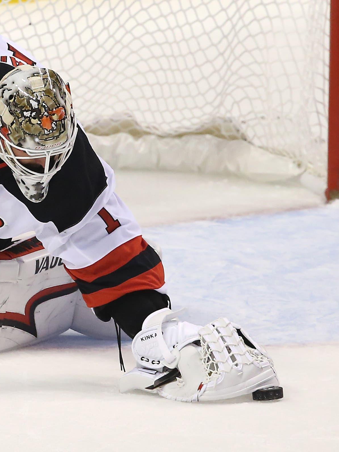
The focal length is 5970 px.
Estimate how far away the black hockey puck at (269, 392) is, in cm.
1640.1
